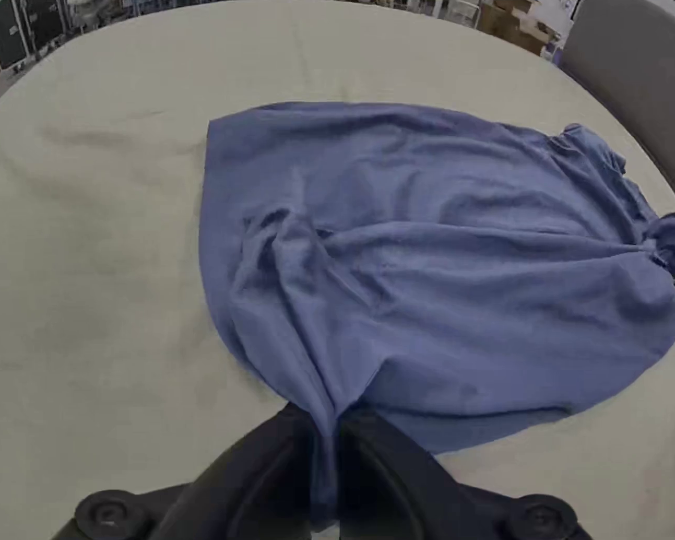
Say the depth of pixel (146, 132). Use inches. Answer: The z-distance from the camera to pixel (146, 132) is 9.8 inches.
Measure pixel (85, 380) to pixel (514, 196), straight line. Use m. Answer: Measured in 3D, the distance from pixel (85, 380) to pixel (514, 196) is 0.372 meters.
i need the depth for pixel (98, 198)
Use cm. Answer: Looking through the camera, pixel (98, 198) is about 19.9 centimeters away.
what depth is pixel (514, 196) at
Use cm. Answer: The camera sees pixel (514, 196) at a depth of 24.8 centimeters.
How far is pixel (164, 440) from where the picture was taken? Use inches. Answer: The depth of pixel (164, 440) is 4.9 inches.
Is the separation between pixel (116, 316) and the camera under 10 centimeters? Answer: no
